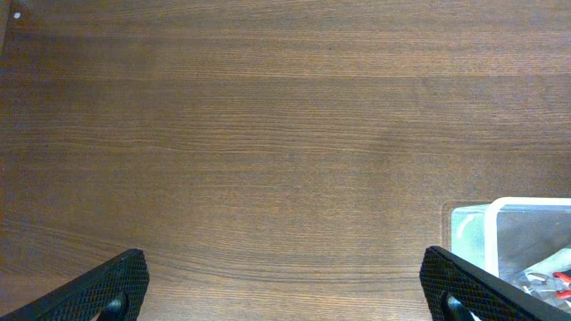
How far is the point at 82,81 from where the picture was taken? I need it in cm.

43.0 centimetres.

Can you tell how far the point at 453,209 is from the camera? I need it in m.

0.355 metres.

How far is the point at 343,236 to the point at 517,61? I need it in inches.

12.7 inches.

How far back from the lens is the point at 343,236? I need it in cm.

36.2 centimetres.

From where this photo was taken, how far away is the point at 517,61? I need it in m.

0.377 metres.

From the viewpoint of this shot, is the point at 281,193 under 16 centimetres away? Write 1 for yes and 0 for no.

0

